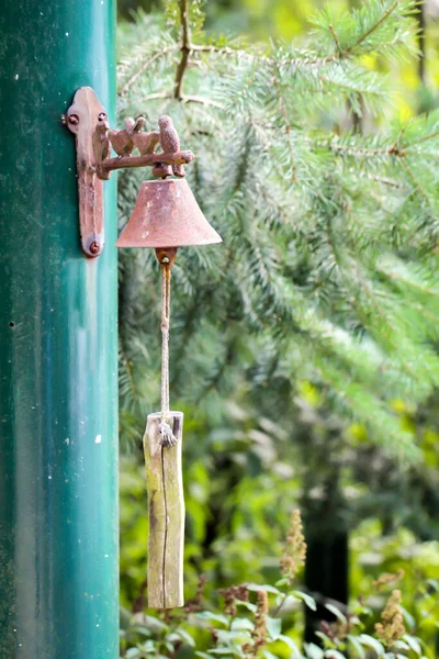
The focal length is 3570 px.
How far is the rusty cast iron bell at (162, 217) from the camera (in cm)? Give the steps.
Endpoints: (116, 244), (221, 238)
Actual size ≈ 9.5 cm
Size in pixels = √((221 - 116)² + (244 - 238)²) = 105 px
Distance = focal length · actual size / size in pixels = 3570 · 9.5 / 105 = 323.0 cm
